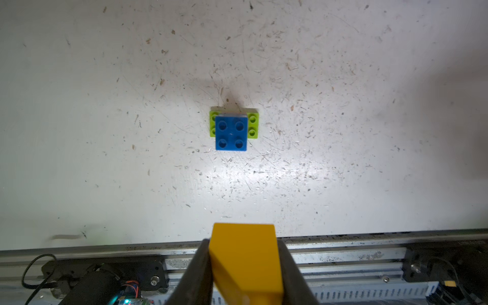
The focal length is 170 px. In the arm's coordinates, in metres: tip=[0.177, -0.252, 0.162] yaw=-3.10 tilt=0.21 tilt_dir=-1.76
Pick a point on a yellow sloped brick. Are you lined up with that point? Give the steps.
Yellow sloped brick: at (246, 269)
Spot straight below the gripper: (238, 161)
Gap right in the picture ≈ 0.001 m
Gap up in the picture ≈ 0.015 m (measured parallel to the ground, though from here the point appears below the landing spot)
Picture right, in the arm's axes = (cos(yaw), sin(yaw)) = (cos(-3.10), sin(-3.10)) = (-0.999, -0.042)
Picture up, in the arm's axes = (-sin(yaw), cos(yaw)) = (0.042, -0.999)
Move = gap right × picture right + gap up × picture up = 0.001 × (-0.999, -0.042) + 0.015 × (0.042, -0.999) = (0.000, -0.015) m
New position = tip + move = (0.177, -0.252) + (0.000, -0.015) = (0.177, -0.267) m
Distance to move = √(0.000² + (-0.015)²) = 0.015 m
Lined up (within 0.02 m)? 0.015 < 0.02, so yes
